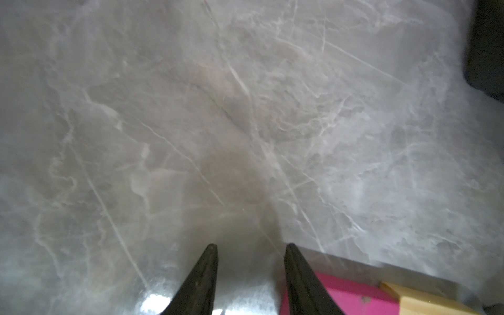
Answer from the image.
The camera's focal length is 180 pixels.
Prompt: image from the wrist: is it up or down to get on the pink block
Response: down

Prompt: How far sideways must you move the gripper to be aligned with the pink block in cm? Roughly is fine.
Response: right 6 cm

